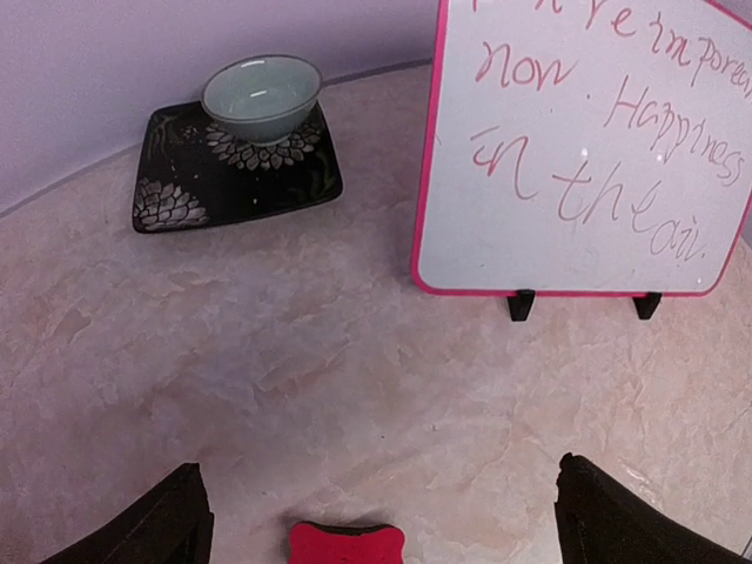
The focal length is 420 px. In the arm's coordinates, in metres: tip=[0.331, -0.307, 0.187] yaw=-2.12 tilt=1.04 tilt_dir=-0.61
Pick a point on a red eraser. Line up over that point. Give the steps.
Red eraser: pixel (317, 545)
Going straight down, the gripper lands at: (352, 511)
Offset right in the picture: about -0.022 m
Offset up in the picture: about -0.024 m
Picture right, in the arm's axes = (cos(yaw), sin(yaw)) = (cos(-2.12), sin(-2.12)) = (-0.522, -0.853)
Picture up, in the arm's axes = (-sin(yaw), cos(yaw)) = (0.853, -0.522)
Move = offset right * picture right + offset up * picture up = -0.022 * (-0.522, -0.853) + (-0.024) * (0.853, -0.522) = (-0.009, 0.031) m
Target = tip + move = (0.331, -0.307) + (-0.009, 0.031) = (0.322, -0.276) m
Distance to move = sqrt((-0.009)^2 + 0.031^2) = 0.032 m
Lined up to begin with (within 0.02 m)? 0.032 >= 0.02, so no
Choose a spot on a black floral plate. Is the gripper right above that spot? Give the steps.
Black floral plate: pixel (202, 176)
Going straight down, the gripper lands at: (352, 511)
Offset right in the picture: about -0.154 m
Offset up in the picture: about 0.284 m
Picture right, in the arm's axes = (cos(yaw), sin(yaw)) = (cos(-2.12), sin(-2.12)) = (-0.522, -0.853)
Picture up, in the arm's axes = (-sin(yaw), cos(yaw)) = (0.853, -0.522)
Move = offset right * picture right + offset up * picture up = -0.154 * (-0.522, -0.853) + 0.284 * (0.853, -0.522) = (0.323, -0.017) m
Target = tip + move = (0.331, -0.307) + (0.323, -0.017) = (0.654, -0.324) m
Distance to move = sqrt(0.323^2 + (-0.017)^2) = 0.323 m
Lined up (within 0.02 m)? 0.323 >= 0.02, so no
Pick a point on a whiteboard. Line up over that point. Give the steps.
Whiteboard: pixel (589, 159)
Going straight down, the gripper lands at: (352, 511)
Offset right in the picture: about 0.162 m
Offset up in the picture: about 0.210 m
Picture right, in the arm's axes = (cos(yaw), sin(yaw)) = (cos(-2.12), sin(-2.12)) = (-0.522, -0.853)
Picture up, in the arm's axes = (-sin(yaw), cos(yaw)) = (0.853, -0.522)
Move = offset right * picture right + offset up * picture up = 0.162 * (-0.522, -0.853) + 0.210 * (0.853, -0.522) = (0.095, -0.248) m
Target = tip + move = (0.331, -0.307) + (0.095, -0.248) = (0.426, -0.555) m
Distance to move = sqrt(0.095^2 + (-0.248)^2) = 0.266 m
Lined up to begin with (within 0.02 m)? 0.266 >= 0.02, so no
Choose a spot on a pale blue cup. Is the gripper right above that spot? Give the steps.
Pale blue cup: pixel (260, 99)
Going straight down, the gripper lands at: (352, 511)
Offset right in the picture: about -0.108 m
Offset up in the picture: about 0.370 m
Picture right, in the arm's axes = (cos(yaw), sin(yaw)) = (cos(-2.12), sin(-2.12)) = (-0.522, -0.853)
Picture up, in the arm's axes = (-sin(yaw), cos(yaw)) = (0.853, -0.522)
Move = offset right * picture right + offset up * picture up = -0.108 * (-0.522, -0.853) + 0.370 * (0.853, -0.522) = (0.372, -0.101) m
Target = tip + move = (0.331, -0.307) + (0.372, -0.101) = (0.703, -0.408) m
Distance to move = sqrt(0.372^2 + (-0.101)^2) = 0.385 m
Lined up (within 0.02 m)? 0.385 >= 0.02, so no
